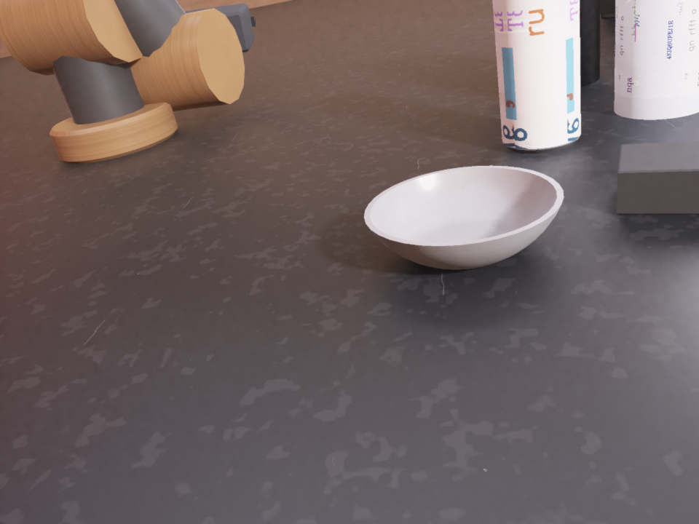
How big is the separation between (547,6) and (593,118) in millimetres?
122

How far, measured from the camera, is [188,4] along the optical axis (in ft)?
8.770

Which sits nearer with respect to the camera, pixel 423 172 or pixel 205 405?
pixel 205 405

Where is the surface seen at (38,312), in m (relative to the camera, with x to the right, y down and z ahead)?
(-0.173, 0.028, 0.338)

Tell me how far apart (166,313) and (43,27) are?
1.388 feet

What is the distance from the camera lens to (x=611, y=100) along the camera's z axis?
495 mm

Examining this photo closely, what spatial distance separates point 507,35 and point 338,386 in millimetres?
268

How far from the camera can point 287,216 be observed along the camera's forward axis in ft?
1.305

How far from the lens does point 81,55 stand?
603 millimetres

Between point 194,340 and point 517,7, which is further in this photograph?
point 517,7

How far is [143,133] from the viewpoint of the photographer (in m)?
0.633

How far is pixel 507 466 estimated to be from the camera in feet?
0.602

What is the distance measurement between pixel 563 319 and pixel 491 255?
0.042 meters

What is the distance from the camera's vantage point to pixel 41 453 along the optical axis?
22.9 cm

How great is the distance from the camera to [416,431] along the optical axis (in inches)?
8.01

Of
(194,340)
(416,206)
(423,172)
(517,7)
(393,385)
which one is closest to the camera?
(393,385)

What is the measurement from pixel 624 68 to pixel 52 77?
1.482m

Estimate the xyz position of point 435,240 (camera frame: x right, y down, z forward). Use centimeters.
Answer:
(4.5, -1.1, 31.8)

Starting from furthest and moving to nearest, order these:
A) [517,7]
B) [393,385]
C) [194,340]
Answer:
1. [517,7]
2. [194,340]
3. [393,385]

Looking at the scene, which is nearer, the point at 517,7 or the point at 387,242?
the point at 387,242

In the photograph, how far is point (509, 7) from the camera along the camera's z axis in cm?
37.8

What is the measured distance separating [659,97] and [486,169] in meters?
0.180

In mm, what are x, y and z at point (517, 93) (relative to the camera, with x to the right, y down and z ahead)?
(111, -111, 400)
